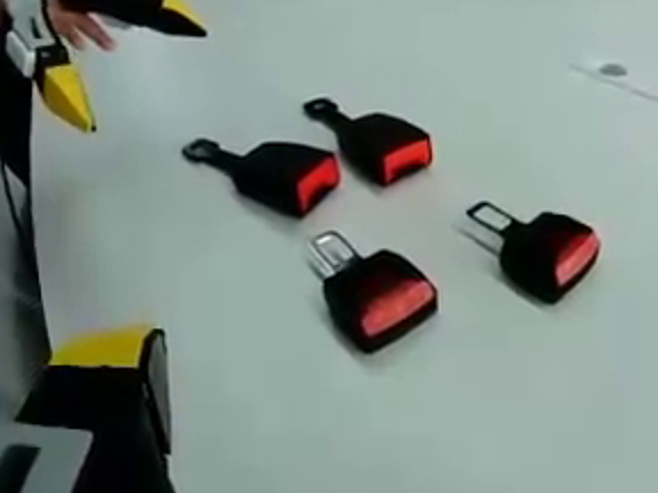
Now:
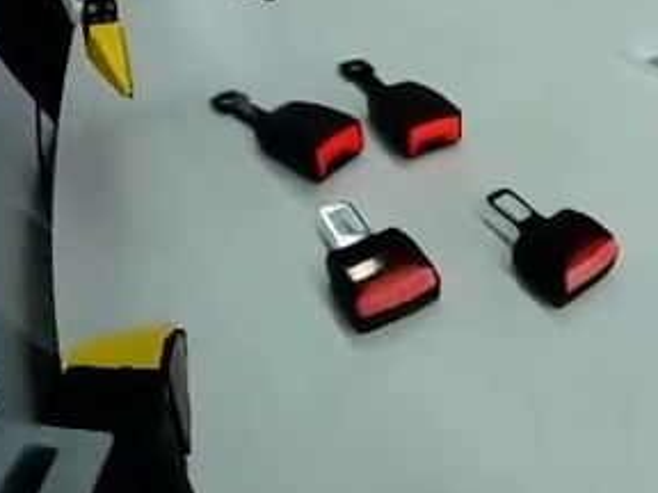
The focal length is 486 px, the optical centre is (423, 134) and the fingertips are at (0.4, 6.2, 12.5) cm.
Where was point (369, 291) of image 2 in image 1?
[371, 311]
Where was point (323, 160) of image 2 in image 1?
[304, 195]
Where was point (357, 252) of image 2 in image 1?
[352, 276]
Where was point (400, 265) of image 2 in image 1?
[397, 284]
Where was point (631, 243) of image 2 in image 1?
[608, 236]
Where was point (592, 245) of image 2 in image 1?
[575, 242]
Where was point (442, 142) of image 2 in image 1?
[415, 166]
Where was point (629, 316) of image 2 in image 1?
[620, 305]
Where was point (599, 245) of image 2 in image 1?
[581, 241]
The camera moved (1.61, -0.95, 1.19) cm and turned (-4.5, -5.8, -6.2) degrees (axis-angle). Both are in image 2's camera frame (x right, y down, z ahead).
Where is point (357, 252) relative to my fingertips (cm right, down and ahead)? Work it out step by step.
Same point in image 1: (352, 276)
Lens distortion: small
Without the rotation = (352, 276) rotated by (4.5, 5.8, 6.2) degrees = (390, 229)
Shift in x = 390 - 357 = 33 px
Pixels from centre = 390 - 423 = -33 px
Depth = (focal length * move right - pixels from centre * move ahead) / shift = (486 * 1.61 - (-33) * 1.19) / 33 = (782.46 - (-39.27)) / 33 = 821.73 / 33 = 24.9 cm
Right of the camera ≈ -3.5 cm
Down from the camera ≈ 6.2 cm
Offset = (right, down, depth) - fingertips = (-3.5, 6.2, 24.9) - (0.4, 6.2, 12.5) = (-3.9, 0.0, 12.4) cm
If I closed now, would that point be between the fingertips? no
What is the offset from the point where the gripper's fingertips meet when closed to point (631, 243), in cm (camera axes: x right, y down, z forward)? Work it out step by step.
Same point in image 1: (608, 236)
Lens distortion: too large to triangulate
Depth ≈ 29.8 cm
Right of the camera ≈ 13.9 cm
Down from the camera ≈ 7.3 cm
Offset = (right, down, depth) - fingertips = (13.9, 7.3, 29.8) - (0.4, 6.2, 12.5) = (13.5, 1.1, 17.3) cm
If I closed now, would that point be between the fingertips? no
